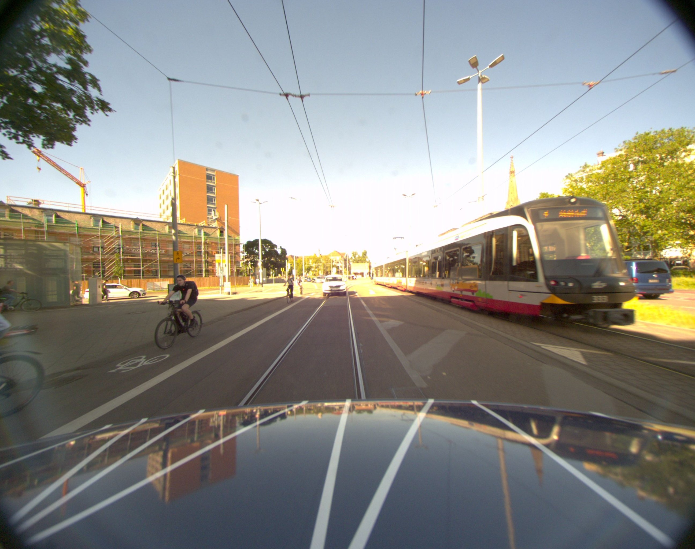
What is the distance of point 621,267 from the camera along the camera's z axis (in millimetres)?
5217

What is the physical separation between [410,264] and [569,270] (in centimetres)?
1242

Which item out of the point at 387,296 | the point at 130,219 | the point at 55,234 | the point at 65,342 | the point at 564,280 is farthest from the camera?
the point at 130,219

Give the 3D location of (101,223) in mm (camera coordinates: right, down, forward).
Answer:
(-43338, -9380, 42802)

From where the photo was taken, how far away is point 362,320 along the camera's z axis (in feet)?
28.9

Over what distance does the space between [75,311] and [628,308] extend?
891 inches

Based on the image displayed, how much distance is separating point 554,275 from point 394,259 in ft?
59.5

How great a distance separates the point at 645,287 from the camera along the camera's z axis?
4.93 m

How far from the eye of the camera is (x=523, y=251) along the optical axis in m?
6.22

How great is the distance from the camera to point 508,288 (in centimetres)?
666

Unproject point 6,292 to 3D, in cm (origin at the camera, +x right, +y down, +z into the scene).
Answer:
(-1813, 80, 1294)

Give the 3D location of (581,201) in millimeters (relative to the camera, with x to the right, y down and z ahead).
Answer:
(5230, -1696, 5484)

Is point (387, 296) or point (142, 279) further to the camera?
point (142, 279)

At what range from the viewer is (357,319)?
9120 millimetres

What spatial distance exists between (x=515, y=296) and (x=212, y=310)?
12790 mm

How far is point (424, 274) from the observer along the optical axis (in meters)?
14.6

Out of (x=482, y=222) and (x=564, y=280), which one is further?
(x=482, y=222)

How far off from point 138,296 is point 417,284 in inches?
1100

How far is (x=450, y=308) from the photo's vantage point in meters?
10.8

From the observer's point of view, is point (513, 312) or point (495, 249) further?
point (495, 249)

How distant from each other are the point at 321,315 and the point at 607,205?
920 cm

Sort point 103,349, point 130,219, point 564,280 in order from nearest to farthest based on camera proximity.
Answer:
point 564,280 → point 103,349 → point 130,219

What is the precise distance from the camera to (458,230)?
1045 cm
